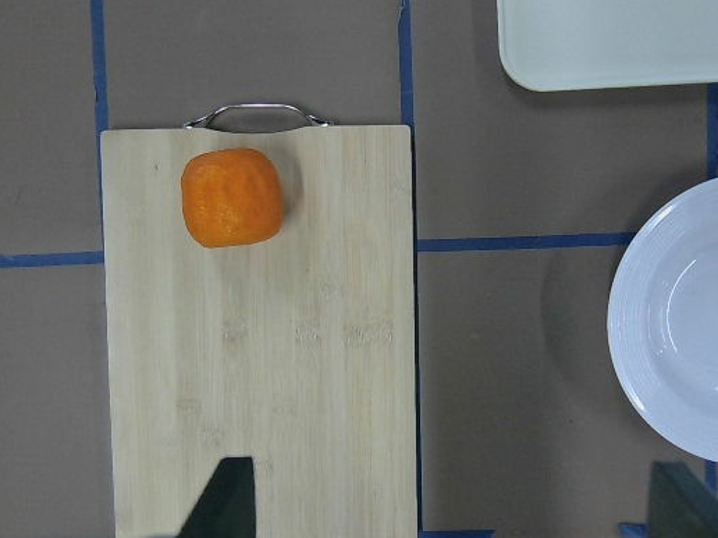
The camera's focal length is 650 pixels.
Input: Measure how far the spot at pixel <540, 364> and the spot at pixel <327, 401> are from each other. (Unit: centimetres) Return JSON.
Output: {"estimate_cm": 17.3}
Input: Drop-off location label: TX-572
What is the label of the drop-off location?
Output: TX-572
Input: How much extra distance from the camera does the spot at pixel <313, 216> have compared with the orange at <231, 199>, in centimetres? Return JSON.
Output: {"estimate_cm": 7.1}
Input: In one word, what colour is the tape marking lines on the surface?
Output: Blue
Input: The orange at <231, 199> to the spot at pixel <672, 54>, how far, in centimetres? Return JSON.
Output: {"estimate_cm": 35.6}
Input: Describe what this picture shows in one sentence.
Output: A rounded orange object sits on a light wooden board with a metal handle, with a white plate and a white tray partly in view on a grey-brown surface marked with blue tape.
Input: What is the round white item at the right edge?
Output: A white plate
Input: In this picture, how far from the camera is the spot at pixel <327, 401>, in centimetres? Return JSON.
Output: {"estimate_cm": 51.4}
